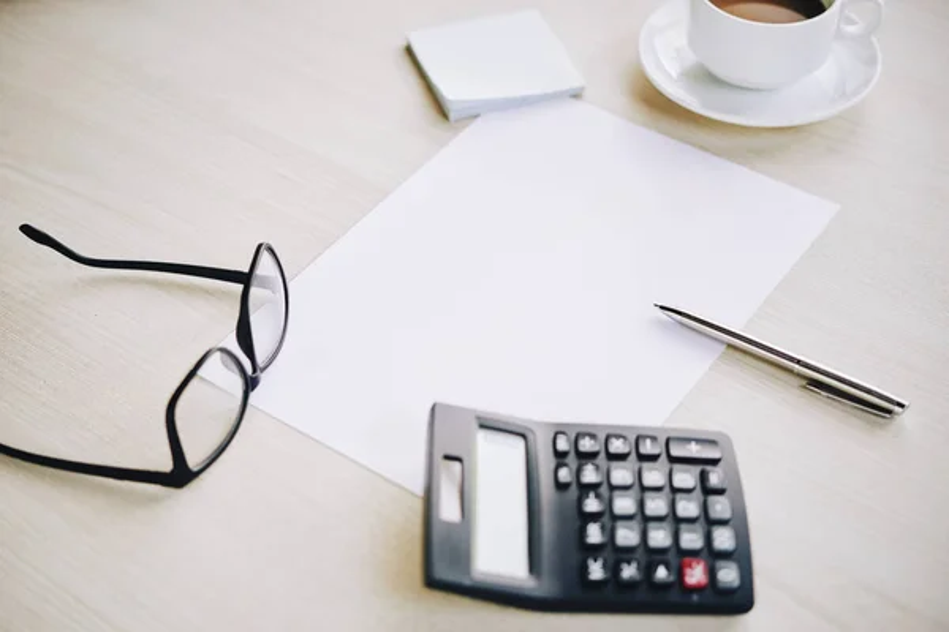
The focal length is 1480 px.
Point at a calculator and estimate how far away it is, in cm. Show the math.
Location: (586, 517)
Edge pixels: (427, 492), (747, 539)
Size in pixels = sqrt((747 - 427)^2 + (539 - 492)^2) = 323 px
Actual size ≈ 14.7 cm
Distance = focal length * actual size / size in pixels = 1480 * 14.7 / 323 = 67.4 cm
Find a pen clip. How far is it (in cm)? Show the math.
Location: (848, 398)
Edge pixels: (804, 383), (892, 414)
Size in pixels = sqrt((892 - 804)^2 + (414 - 383)^2) = 93 px
Actual size ≈ 4.7 cm
Distance = focal length * actual size / size in pixels = 1480 * 4.7 / 93 = 74.8 cm
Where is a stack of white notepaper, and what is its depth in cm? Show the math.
Location: (494, 63)
Edge pixels: (416, 60), (573, 65)
Size in pixels = sqrt((573 - 416)^2 + (65 - 60)^2) = 157 px
Actual size ≈ 9.5 cm
Distance = focal length * actual size / size in pixels = 1480 * 9.5 / 157 = 89.6 cm
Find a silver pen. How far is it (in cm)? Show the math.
Location: (796, 364)
Edge pixels: (657, 304), (900, 411)
Size in pixels = sqrt((900 - 657)^2 + (411 - 304)^2) = 266 px
Actual size ≈ 13.2 cm
Distance = focal length * actual size / size in pixels = 1480 * 13.2 / 266 = 73.4 cm
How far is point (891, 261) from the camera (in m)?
0.791
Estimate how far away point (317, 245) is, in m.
0.807
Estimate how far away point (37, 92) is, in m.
0.897
